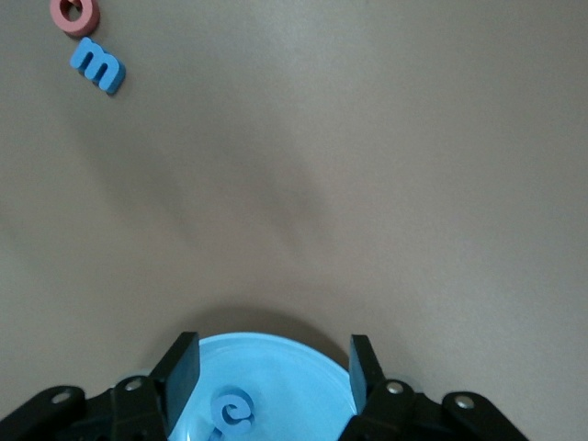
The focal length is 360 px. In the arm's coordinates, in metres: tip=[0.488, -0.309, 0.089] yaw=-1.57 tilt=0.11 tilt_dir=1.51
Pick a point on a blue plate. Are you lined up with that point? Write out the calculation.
Blue plate: pixel (297, 390)
Going straight down, the gripper lands at: (297, 299)
Offset right in the image ≈ -0.001 m
Offset up in the image ≈ -0.068 m
Image right, in the arm's axes = (cos(yaw), sin(yaw)) = (cos(-1.57), sin(-1.57)) = (0.001, -1.000)
Image up, in the arm's axes = (-sin(yaw), cos(yaw)) = (1.000, 0.001)
Move = offset right · image right + offset up · image up = -0.001 · (0.001, -1.000) + (-0.068) · (1.000, 0.001) = (-0.068, 0.001) m
New position = tip + move = (0.488, -0.309) + (-0.068, 0.001) = (0.420, -0.308) m
Length of the move = √((-0.068)² + 0.001²) = 0.068 m
Lined up (within 0.02 m)? 0.068 ≥ 0.02, so no
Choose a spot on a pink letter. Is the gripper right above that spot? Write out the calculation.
Pink letter: pixel (80, 28)
Going straight down, the gripper lands at: (297, 299)
Offset right in the image ≈ -0.152 m
Offset up in the image ≈ 0.197 m
Image right, in the arm's axes = (cos(yaw), sin(yaw)) = (cos(-1.57), sin(-1.57)) = (0.001, -1.000)
Image up, in the arm's axes = (-sin(yaw), cos(yaw)) = (1.000, 0.001)
Move = offset right · image right + offset up · image up = -0.152 · (0.001, -1.000) + 0.197 · (1.000, 0.001) = (0.197, 0.152) m
New position = tip + move = (0.488, -0.309) + (0.197, 0.152) = (0.685, -0.157) m
Length of the move = √(0.197² + 0.152²) = 0.249 m
Lined up (within 0.02 m)? 0.249 ≥ 0.02, so no
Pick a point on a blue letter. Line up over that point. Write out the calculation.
Blue letter: pixel (101, 68)
Going straight down, the gripper lands at: (297, 299)
Offset right in the image ≈ -0.139 m
Offset up in the image ≈ 0.169 m
Image right, in the arm's axes = (cos(yaw), sin(yaw)) = (cos(-1.57), sin(-1.57)) = (0.001, -1.000)
Image up, in the arm's axes = (-sin(yaw), cos(yaw)) = (1.000, 0.001)
Move = offset right · image right + offset up · image up = -0.139 · (0.001, -1.000) + 0.169 · (1.000, 0.001) = (0.169, 0.139) m
New position = tip + move = (0.488, -0.309) + (0.169, 0.139) = (0.657, -0.170) m
Length of the move = √(0.169² + 0.139²) = 0.219 m
Lined up before moving (within 0.02 m)? 0.219 ≥ 0.02, so no
